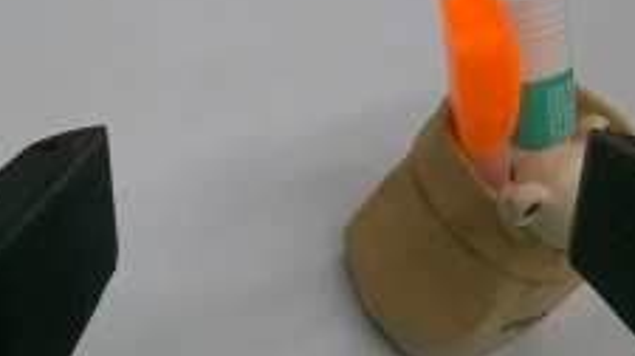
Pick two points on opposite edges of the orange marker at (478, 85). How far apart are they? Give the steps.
Actual size ~ 1.8 cm
Opposite edges: (449, 88), (519, 81)
Size in pixels = sqrt((519 - 449)**2 + (88 - 81)**2) = 70 px
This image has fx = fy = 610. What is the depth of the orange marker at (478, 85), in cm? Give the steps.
Depth = focal length * actual size / size in pixels = 610 * 1.8 / 70 = 15.7 cm
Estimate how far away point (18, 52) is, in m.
0.262
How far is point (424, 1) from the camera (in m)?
0.371
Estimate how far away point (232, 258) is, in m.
0.224
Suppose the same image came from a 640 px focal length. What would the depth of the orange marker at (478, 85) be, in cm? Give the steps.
Depth = focal length * actual size / size in pixels = 640 * 1.8 / 70 = 16.5 cm
